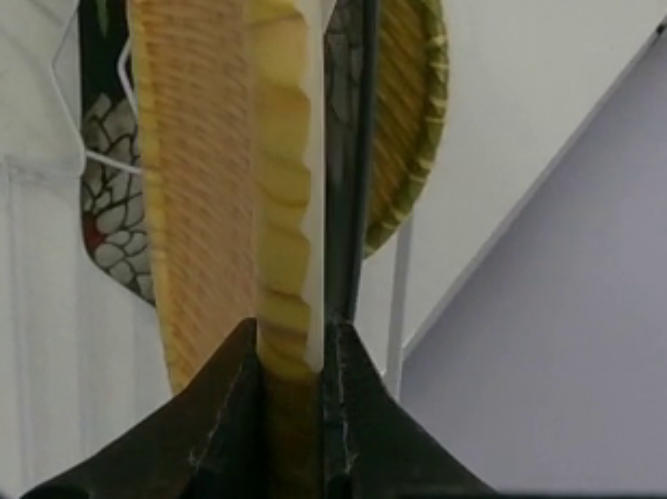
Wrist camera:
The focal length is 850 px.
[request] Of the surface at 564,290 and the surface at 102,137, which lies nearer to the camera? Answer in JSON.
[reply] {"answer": "surface at 102,137"}
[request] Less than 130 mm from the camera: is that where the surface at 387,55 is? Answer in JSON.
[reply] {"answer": false}
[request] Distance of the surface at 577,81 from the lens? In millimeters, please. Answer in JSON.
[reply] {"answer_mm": 575}
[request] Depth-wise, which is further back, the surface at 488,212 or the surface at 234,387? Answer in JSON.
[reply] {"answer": "surface at 488,212"}
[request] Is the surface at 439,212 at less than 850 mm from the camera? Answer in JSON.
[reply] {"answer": true}
